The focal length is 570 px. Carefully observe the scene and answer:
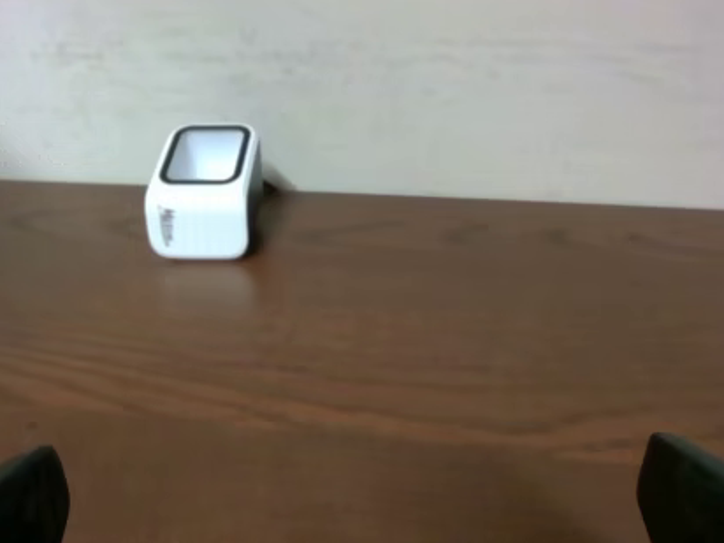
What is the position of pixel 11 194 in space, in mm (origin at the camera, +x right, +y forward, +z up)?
(-391, 622, 86)

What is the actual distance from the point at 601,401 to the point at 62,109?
0.587 metres

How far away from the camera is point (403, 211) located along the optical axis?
575 mm

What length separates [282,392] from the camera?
0.349m

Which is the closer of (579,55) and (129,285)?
(129,285)

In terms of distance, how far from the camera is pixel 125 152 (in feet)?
2.024

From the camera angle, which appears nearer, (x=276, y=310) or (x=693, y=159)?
(x=276, y=310)

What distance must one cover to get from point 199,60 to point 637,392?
47.9 centimetres

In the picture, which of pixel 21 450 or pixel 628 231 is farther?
pixel 628 231

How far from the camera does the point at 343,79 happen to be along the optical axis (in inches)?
21.70

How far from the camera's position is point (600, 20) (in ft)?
1.648

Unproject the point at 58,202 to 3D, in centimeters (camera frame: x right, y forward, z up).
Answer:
(-32.4, 59.8, 7.3)

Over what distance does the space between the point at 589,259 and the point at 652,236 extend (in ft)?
0.270

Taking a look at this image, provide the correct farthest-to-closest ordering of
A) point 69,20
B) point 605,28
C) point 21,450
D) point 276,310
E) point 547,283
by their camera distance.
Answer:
point 69,20, point 605,28, point 547,283, point 276,310, point 21,450

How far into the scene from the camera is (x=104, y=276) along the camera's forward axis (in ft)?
1.538

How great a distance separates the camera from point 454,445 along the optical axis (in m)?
0.313

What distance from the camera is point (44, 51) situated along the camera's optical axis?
1.874 feet

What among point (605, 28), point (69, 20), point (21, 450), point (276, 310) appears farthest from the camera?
point (69, 20)

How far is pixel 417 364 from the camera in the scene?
1.223 ft

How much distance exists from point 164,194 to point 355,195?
8.41 inches

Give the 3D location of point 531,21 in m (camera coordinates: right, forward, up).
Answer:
(0.149, 0.508, 0.219)

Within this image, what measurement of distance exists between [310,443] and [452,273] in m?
0.211

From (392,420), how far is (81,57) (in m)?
0.491
